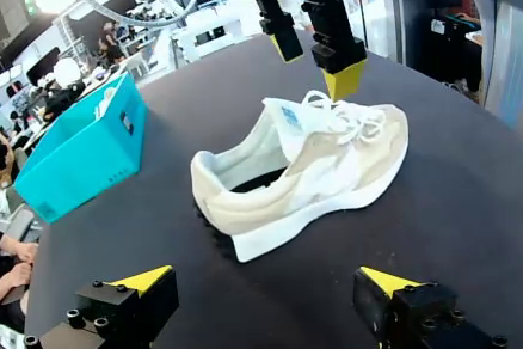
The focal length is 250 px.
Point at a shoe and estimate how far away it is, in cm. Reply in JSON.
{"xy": [305, 164], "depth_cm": 22.5}
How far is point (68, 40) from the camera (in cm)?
391.7
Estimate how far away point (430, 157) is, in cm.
30.3
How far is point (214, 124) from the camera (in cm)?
51.1
